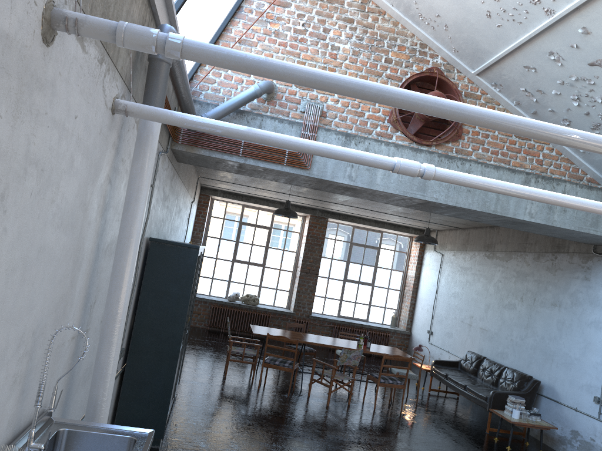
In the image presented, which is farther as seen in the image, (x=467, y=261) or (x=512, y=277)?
(x=467, y=261)

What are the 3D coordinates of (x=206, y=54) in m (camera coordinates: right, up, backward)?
(-0.39, 0.70, -2.13)

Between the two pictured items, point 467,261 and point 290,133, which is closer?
point 290,133

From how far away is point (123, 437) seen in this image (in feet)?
9.89

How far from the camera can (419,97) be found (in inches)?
89.0

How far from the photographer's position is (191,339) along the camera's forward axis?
12558mm

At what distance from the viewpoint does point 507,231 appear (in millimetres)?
11297

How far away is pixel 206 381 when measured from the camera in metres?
9.00

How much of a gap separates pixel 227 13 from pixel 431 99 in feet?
16.6

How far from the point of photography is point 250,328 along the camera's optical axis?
47.9 feet

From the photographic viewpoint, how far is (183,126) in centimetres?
339

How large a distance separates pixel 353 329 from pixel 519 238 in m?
5.95

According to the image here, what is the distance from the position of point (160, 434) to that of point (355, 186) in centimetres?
380

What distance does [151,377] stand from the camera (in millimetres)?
5823

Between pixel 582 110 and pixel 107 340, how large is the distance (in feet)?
19.6

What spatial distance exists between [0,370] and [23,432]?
1.93ft

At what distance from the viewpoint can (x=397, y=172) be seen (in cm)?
360

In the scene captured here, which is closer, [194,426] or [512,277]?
[194,426]

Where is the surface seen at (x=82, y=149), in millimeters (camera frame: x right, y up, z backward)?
(-1187, 413, -2825)

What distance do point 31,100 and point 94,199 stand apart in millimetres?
1304

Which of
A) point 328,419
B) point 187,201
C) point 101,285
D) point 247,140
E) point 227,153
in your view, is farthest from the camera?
point 187,201

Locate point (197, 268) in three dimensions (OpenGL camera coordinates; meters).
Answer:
(-1.39, -0.58, -7.01)

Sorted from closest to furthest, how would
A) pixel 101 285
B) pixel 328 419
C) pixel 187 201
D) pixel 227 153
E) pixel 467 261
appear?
pixel 101 285 < pixel 227 153 < pixel 328 419 < pixel 187 201 < pixel 467 261
